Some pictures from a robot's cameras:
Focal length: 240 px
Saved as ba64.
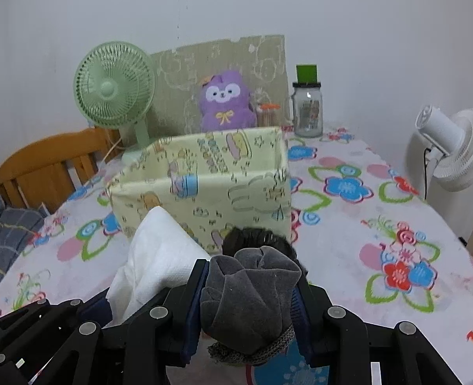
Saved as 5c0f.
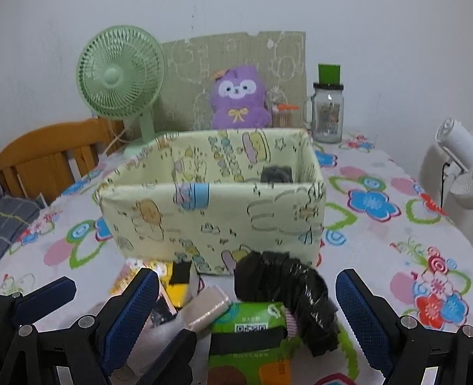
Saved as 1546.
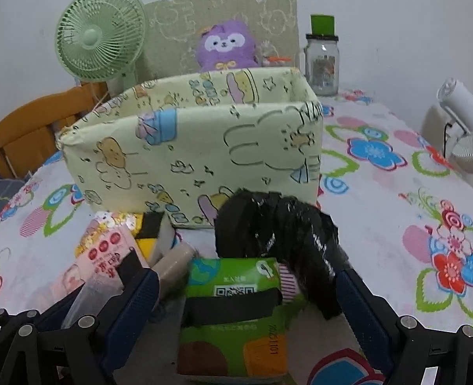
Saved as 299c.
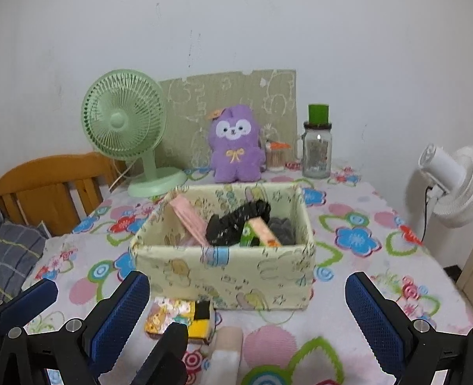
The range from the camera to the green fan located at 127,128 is 47.4 centimetres.
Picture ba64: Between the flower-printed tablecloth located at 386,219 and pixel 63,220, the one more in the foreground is the flower-printed tablecloth located at 386,219.
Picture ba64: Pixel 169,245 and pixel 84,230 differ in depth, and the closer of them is pixel 169,245.
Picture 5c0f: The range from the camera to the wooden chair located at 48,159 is 73.6 centimetres.
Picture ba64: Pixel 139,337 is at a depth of 6.1 centimetres.
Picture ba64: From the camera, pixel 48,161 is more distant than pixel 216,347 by 66.2 centimetres.
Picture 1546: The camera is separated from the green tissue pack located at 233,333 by 9.9 centimetres.
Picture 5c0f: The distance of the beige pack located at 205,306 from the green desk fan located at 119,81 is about 45.6 centimetres.
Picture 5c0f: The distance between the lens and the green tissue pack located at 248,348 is 13.2 centimetres.
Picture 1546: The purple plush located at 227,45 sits 46.2 centimetres from the camera.
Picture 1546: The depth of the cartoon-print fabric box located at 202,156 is 14.4 centimetres.
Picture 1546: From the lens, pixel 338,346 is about 10.5 centimetres away.
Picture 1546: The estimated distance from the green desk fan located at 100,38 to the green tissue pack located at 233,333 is 50.2 centimetres.
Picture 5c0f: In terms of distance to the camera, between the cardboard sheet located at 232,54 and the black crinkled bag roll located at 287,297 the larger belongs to the cardboard sheet.
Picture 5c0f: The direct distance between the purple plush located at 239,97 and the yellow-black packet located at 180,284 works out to 45.4 centimetres.
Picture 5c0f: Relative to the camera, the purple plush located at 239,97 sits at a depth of 52.9 centimetres.
